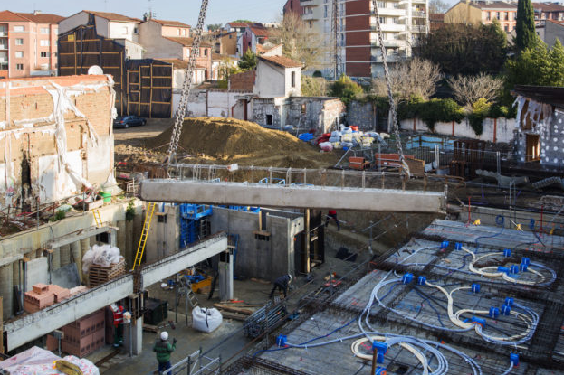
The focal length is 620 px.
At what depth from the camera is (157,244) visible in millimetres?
23423

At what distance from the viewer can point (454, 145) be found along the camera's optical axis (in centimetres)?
3439

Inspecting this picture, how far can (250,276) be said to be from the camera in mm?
23301

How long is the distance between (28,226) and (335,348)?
1338 centimetres

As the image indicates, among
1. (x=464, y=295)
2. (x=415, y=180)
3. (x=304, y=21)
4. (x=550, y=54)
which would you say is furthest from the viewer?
(x=304, y=21)

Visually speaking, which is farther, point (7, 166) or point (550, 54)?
point (550, 54)

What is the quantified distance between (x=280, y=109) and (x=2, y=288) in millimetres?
25994

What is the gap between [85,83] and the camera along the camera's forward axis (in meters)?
25.4

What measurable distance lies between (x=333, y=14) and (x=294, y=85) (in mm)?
21423

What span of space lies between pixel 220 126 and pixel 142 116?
16159 millimetres

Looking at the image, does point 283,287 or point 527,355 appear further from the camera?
point 283,287

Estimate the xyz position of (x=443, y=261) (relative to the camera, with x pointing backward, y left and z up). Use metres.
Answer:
(-16.41, -4.35, -2.01)

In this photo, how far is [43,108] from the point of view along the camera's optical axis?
76.8 ft

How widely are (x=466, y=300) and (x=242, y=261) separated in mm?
11108

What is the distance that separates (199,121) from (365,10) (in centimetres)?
2572

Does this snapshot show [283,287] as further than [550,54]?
No

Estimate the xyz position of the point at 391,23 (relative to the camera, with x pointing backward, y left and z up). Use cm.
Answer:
(-6002, -1082, 1627)

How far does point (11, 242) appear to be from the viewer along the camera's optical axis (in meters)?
19.2

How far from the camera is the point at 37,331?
572 inches

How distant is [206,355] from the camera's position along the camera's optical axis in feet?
53.8

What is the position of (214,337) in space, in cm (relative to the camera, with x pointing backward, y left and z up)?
(-1796, 194, -432)

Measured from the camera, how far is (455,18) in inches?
2379

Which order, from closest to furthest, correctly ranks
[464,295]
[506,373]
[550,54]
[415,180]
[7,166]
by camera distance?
[506,373]
[464,295]
[7,166]
[415,180]
[550,54]
